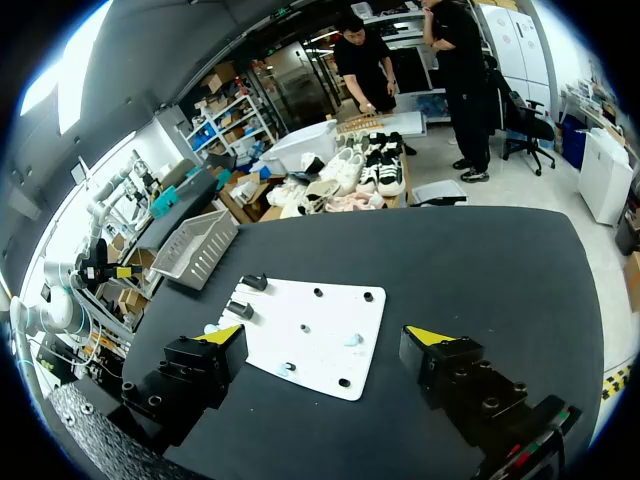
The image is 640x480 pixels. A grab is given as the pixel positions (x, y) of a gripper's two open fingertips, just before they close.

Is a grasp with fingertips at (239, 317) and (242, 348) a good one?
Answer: No

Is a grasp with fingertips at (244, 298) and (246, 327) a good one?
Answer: Yes

